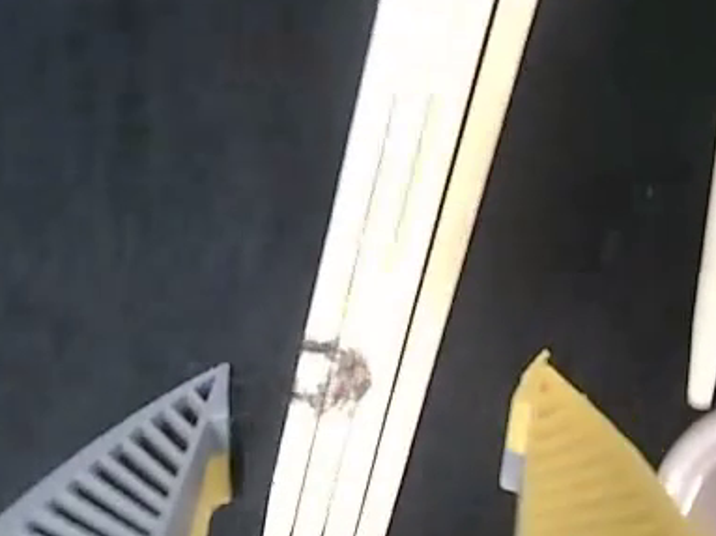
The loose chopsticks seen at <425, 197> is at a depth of 5.6 inches.
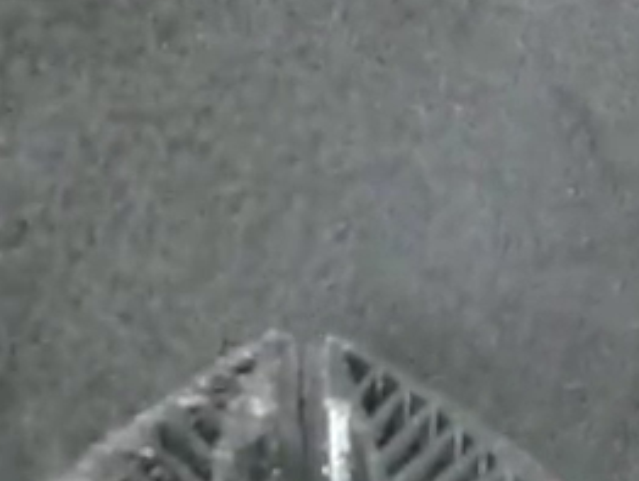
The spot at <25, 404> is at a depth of 5.9 inches.
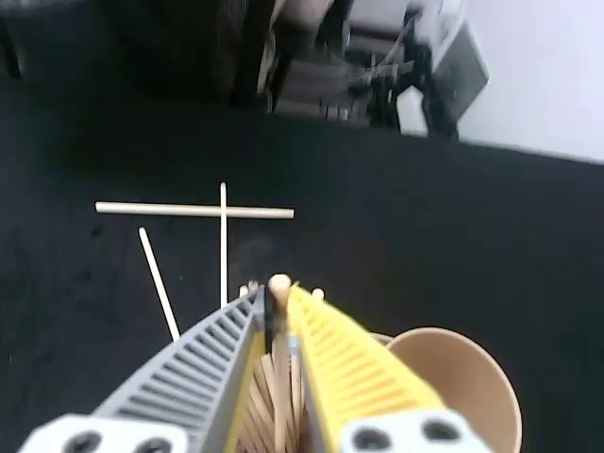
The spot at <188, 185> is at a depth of 18.4 inches.
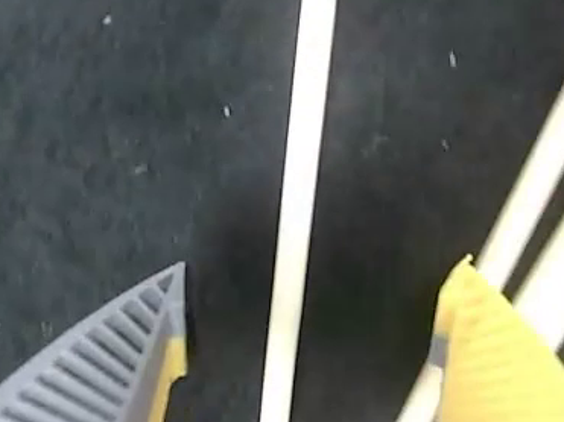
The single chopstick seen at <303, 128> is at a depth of 4.9 inches.
